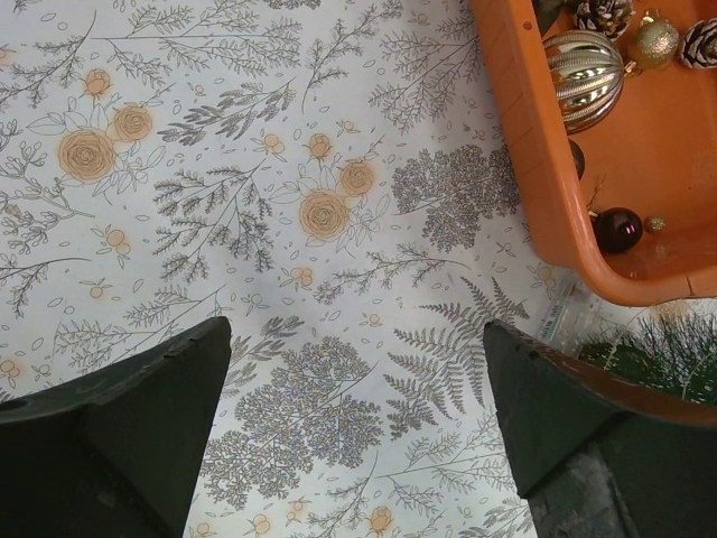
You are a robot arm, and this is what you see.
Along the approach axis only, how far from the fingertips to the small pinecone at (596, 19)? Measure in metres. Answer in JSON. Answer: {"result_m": 0.309}
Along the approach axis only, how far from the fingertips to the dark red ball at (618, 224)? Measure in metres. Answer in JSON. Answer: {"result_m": 0.179}
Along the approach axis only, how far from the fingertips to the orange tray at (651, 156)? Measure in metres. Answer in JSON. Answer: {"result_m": 0.259}
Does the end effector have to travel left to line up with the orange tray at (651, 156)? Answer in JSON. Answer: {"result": false}
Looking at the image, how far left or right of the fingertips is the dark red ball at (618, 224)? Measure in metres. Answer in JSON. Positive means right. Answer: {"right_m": 0.212}
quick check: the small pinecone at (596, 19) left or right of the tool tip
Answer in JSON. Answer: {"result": "right"}
